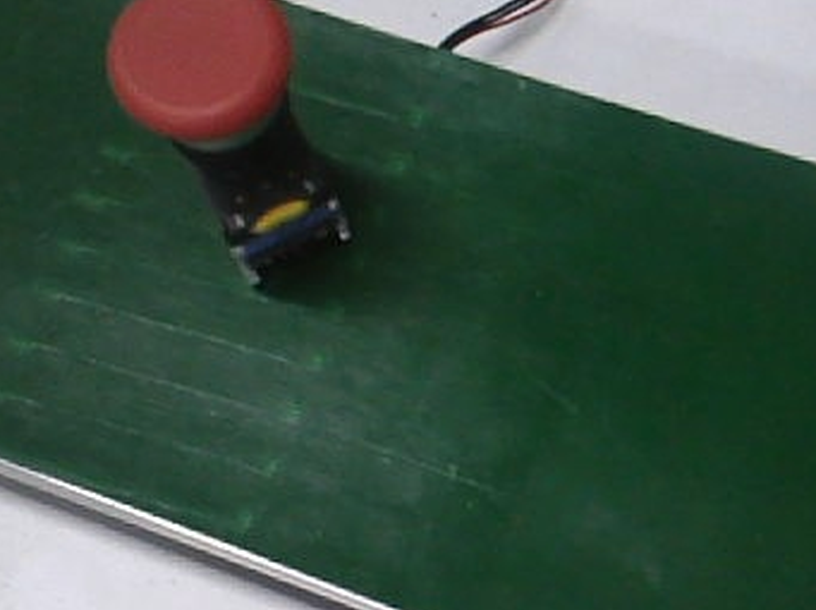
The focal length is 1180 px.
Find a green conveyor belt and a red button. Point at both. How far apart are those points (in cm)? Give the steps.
Green conveyor belt: at (699, 417), depth ≈ 29.1 cm
Red button: at (199, 51), depth ≈ 22.8 cm
Gap across the image ≈ 12.9 cm
Depth gap = 29.1 - 22.8 = 6.3 cm
Total distance = √(gap across the image² + depth gap²) = √(12.9² + 6.3²) = 14.4 cm
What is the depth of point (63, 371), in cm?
30.4
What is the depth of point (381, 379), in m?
0.299
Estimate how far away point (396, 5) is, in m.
0.407
